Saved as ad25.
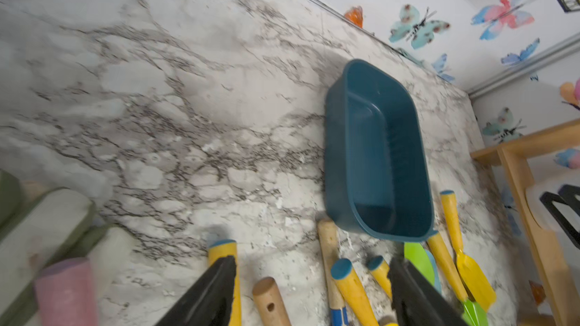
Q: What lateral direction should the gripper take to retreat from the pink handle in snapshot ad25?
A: right
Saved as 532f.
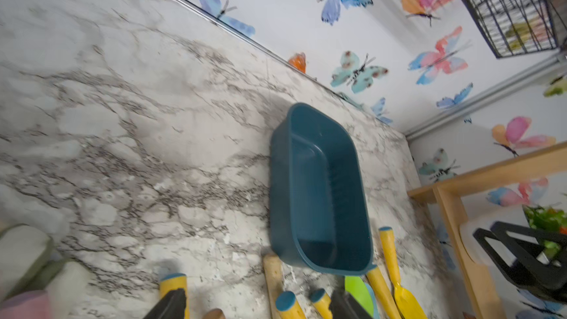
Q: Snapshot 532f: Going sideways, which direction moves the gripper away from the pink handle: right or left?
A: right
